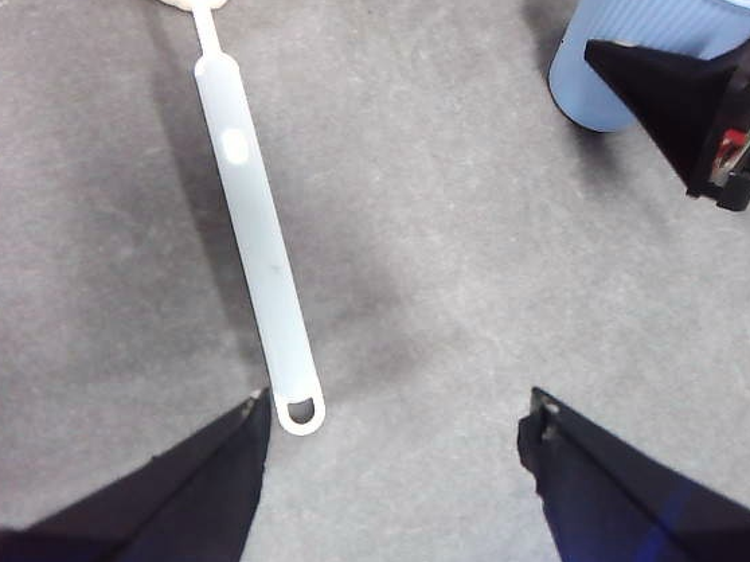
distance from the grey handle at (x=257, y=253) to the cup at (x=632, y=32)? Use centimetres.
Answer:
18.7 cm.
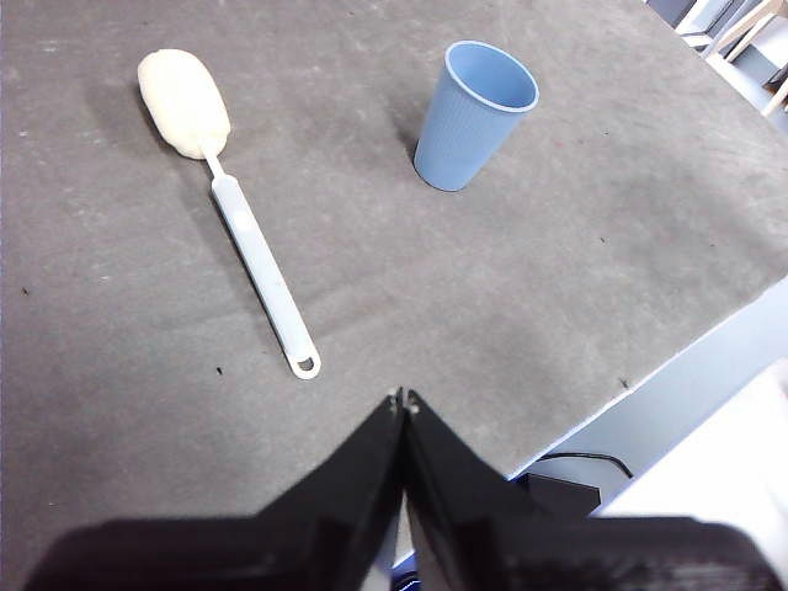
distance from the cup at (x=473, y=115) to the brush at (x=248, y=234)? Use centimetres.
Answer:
19.7 cm.
